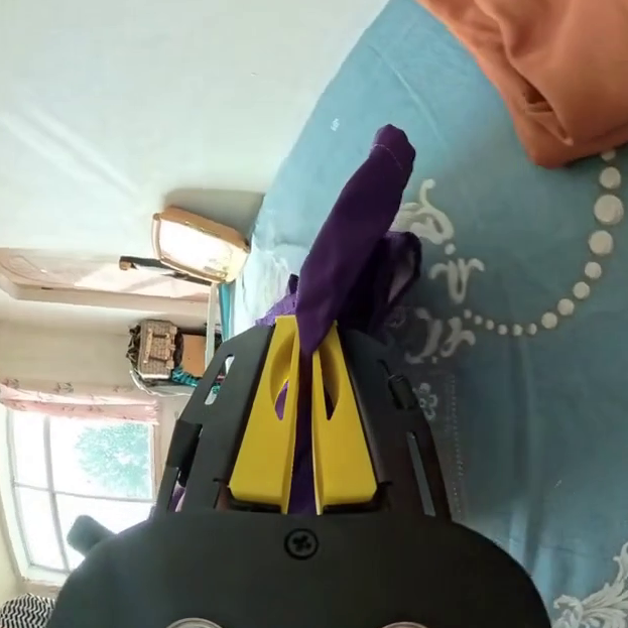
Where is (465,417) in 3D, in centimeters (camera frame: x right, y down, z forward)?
(14.1, 9.4, 22.9)

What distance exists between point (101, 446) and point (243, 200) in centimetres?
394.9

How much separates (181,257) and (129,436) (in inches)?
129.22

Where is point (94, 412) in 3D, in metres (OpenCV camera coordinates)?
(-2.843, 1.256, 2.824)

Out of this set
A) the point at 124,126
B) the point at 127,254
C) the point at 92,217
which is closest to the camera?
the point at 124,126

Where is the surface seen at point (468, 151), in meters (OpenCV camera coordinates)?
(0.159, -0.167, 0.238)

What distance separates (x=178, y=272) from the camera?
5.070ft

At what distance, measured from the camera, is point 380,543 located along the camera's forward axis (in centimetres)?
4.3

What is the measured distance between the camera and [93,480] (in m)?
2.763

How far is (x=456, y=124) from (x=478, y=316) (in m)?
0.209

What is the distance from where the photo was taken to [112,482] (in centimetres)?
287.8

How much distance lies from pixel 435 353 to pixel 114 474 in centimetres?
447.9

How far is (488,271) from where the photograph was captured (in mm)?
224

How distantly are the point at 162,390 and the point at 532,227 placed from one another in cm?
331.3

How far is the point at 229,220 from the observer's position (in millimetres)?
1110

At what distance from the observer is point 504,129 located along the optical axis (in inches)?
7.72

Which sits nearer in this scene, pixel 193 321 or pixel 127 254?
pixel 127 254

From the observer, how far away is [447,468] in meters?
0.230

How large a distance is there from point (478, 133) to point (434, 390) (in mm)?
267

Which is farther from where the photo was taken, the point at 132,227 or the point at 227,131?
the point at 132,227

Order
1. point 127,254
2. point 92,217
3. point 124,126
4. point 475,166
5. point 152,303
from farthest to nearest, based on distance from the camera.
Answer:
point 152,303 → point 127,254 → point 92,217 → point 124,126 → point 475,166

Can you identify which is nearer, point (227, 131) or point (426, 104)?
point (426, 104)

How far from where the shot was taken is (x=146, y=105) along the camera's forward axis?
1.744ft
